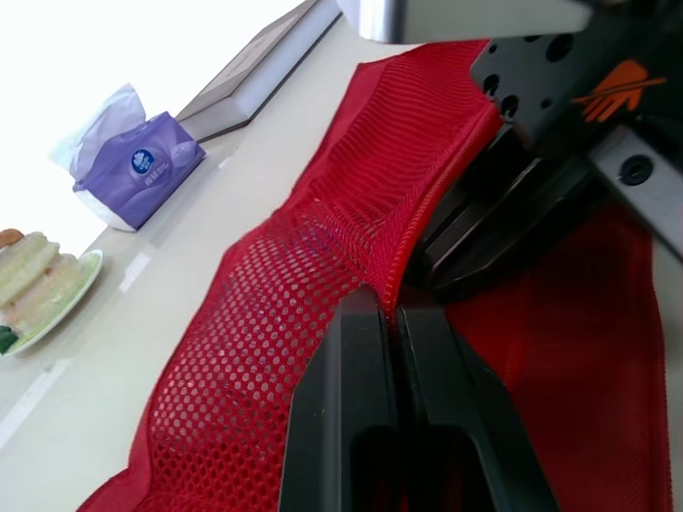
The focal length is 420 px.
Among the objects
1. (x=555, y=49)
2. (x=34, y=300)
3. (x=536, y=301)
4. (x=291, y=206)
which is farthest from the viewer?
(x=34, y=300)

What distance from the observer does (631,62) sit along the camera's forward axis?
0.081 m

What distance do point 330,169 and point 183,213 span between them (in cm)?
23.7

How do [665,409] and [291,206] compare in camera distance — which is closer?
[665,409]

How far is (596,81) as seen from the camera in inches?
3.25

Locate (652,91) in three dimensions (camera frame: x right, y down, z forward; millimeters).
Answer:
(63, -34, 85)

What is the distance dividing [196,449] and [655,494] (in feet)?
0.391

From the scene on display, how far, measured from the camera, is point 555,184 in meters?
0.112

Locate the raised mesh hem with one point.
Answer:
[364,228]

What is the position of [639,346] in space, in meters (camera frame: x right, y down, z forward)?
(0.075, 0.023, 0.106)

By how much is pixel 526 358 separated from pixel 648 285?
0.122 ft

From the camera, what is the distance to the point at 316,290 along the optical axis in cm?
13.3

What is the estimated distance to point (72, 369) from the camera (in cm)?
28.2

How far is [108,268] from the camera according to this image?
0.402 meters

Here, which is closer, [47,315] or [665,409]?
[665,409]

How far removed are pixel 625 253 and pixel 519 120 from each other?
56mm

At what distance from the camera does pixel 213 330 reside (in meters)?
0.147

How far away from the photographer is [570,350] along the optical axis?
11.2 cm
